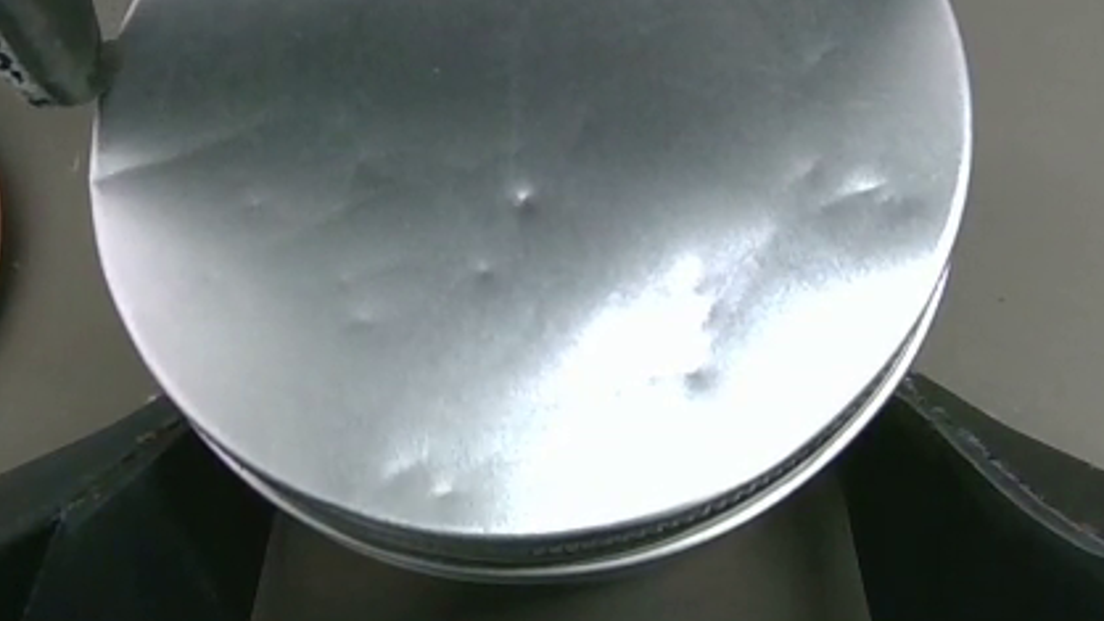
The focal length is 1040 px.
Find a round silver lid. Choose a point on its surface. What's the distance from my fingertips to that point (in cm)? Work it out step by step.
Where the fingertips would meet: pixel (556, 372), depth ≈ 14.9 cm
Round silver lid: pixel (532, 159), depth ≈ 9.2 cm
Ahead = object depth - fingertip depth = 9.2 - 14.9 = -5.7 cm
Right of the fingertips ≈ -0.3 cm
Down from the fingertips ≈ -2.6 cm
Distance = √(ahead² + right² + down²) = √((-5.7)² + (-0.3)² + (-2.6)²) = 6.3 cm
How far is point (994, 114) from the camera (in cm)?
16.7
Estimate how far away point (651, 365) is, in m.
0.09
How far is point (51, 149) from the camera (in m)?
0.17
